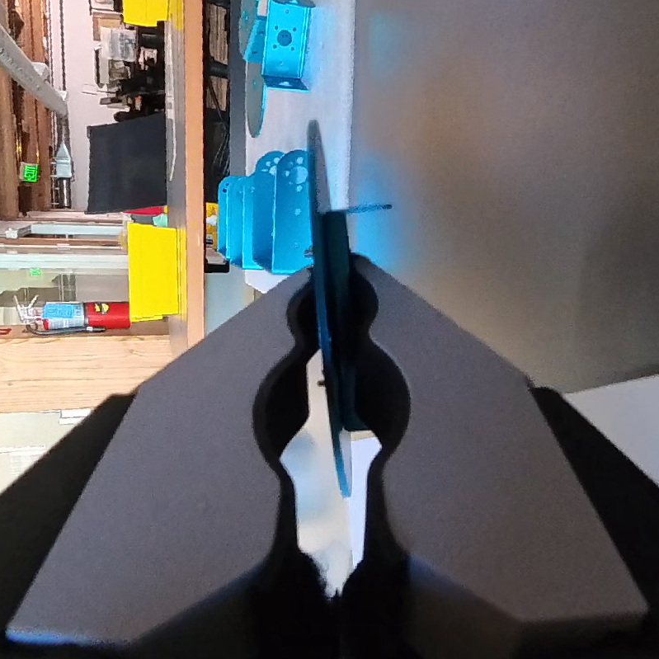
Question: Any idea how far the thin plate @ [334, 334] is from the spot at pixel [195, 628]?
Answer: approx. 6.5 cm

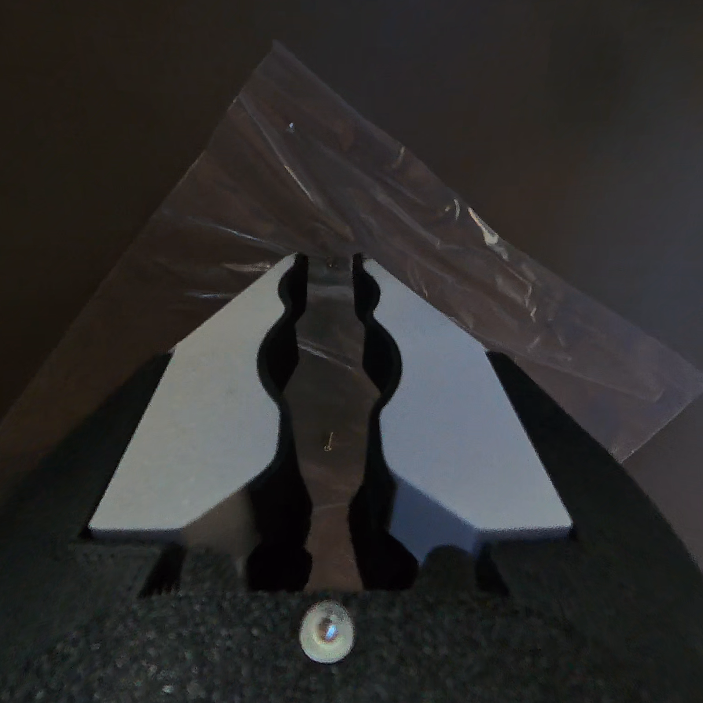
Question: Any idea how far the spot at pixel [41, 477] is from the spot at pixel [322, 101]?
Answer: approx. 12.4 cm

